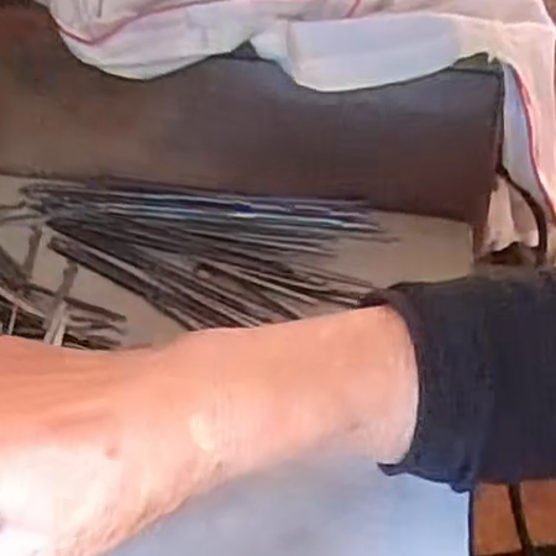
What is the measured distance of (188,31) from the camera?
0.528 metres

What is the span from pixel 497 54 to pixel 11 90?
1.012 feet

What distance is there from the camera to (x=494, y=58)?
20.32 inches

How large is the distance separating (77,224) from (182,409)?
0.306 metres

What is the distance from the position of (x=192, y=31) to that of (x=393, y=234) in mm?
178

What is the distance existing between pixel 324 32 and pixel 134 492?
0.372 meters

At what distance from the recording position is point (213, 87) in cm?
55.3

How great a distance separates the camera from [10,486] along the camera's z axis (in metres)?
0.239

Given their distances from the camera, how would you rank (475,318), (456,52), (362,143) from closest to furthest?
(475,318) < (456,52) < (362,143)

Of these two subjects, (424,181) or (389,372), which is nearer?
(389,372)

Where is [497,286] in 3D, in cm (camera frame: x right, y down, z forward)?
(8.4, 0.3, 33.9)

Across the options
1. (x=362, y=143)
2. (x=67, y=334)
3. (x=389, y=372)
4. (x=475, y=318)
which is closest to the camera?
(x=389, y=372)

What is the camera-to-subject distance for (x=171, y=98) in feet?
1.847

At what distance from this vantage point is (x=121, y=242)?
525mm

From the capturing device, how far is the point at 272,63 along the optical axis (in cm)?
54.1

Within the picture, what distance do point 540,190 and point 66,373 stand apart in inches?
14.78

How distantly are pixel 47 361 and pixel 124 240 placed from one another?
0.262 metres

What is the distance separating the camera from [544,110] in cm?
53.9

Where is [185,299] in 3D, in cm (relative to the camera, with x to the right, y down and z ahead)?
(-5.2, 1.2, 48.2)

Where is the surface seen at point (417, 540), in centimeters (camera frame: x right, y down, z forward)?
(5.4, 10.3, 33.7)

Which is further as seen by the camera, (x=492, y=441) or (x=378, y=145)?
(x=378, y=145)

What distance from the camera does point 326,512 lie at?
13.62 inches

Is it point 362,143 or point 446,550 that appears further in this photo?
point 362,143
